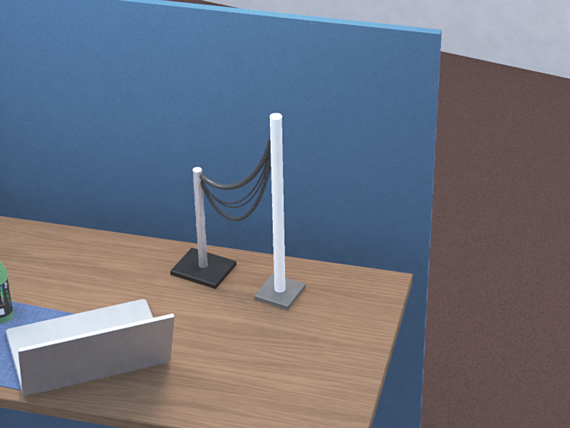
Not the pixel distance, the real one: how far is the surface at (35, 334) from the surface at (174, 367) (feet)? Round it.
1
In this picture, how far from the camera is the laptop at pixel (89, 347) (feet)? Round it.
9
What's the camera depth reading for the surface at (62, 363) (feet)? Round it.
9
I'd like the distance from the camera to the surface at (174, 367). Answer in feet. Round it.
10
Estimate depth: the surface at (44, 381). Answer in feet. Round it.
9
Depth to the surface at (142, 321), please. Answer in feet. Round it.
9
the camera and the surface at (194, 260) less than 20 feet apart? (Y/N)
Y.
